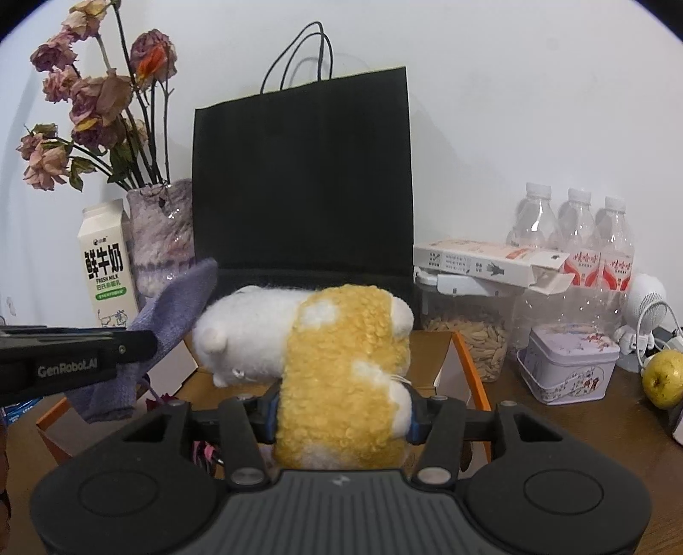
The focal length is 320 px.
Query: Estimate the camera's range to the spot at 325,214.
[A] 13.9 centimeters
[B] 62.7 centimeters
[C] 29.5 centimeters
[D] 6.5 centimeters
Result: [C]
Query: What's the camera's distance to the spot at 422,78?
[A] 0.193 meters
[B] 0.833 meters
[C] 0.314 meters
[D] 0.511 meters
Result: [C]
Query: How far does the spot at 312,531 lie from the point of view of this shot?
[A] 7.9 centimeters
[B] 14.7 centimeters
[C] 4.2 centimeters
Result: [C]
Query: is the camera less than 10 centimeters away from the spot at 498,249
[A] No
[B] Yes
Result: [A]
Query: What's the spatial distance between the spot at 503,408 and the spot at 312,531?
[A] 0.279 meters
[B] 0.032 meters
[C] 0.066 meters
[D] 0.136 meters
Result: [C]
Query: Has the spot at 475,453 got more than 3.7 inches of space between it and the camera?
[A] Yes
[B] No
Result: [A]
